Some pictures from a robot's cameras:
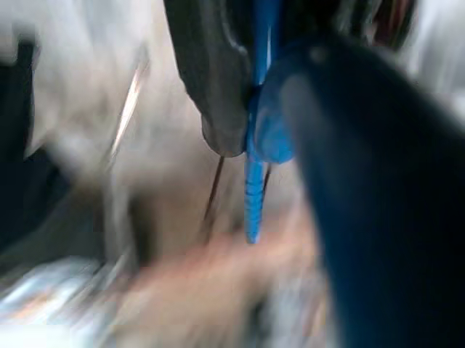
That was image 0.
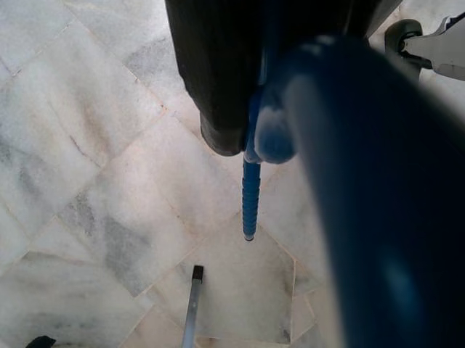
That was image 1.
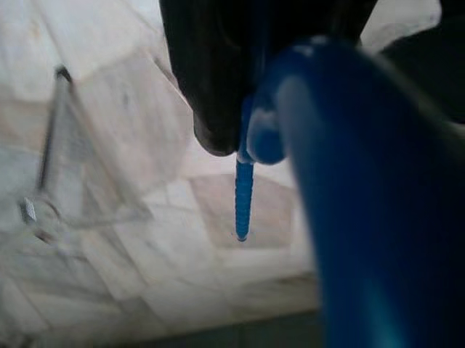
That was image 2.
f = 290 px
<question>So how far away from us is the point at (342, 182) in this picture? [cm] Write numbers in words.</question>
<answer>Six centimetres</answer>
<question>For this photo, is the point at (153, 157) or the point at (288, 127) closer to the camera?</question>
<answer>The point at (288, 127)</answer>
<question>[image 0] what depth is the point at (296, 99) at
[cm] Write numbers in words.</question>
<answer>Six centimetres</answer>
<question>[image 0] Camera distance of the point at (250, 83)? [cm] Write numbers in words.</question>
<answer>Seven centimetres</answer>
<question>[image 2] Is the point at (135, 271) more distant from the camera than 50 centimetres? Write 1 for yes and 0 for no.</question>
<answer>1</answer>
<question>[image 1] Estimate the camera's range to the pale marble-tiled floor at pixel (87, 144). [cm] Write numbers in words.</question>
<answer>Sixty-three centimetres</answer>
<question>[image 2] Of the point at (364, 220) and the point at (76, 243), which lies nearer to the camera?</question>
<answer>The point at (364, 220)</answer>
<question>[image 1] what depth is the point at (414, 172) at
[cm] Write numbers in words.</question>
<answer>Seven centimetres</answer>
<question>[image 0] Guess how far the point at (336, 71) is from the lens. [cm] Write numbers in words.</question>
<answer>Six centimetres</answer>
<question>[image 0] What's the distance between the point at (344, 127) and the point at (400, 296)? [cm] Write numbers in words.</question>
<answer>Three centimetres</answer>
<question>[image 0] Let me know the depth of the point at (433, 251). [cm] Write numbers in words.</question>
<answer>Five centimetres</answer>
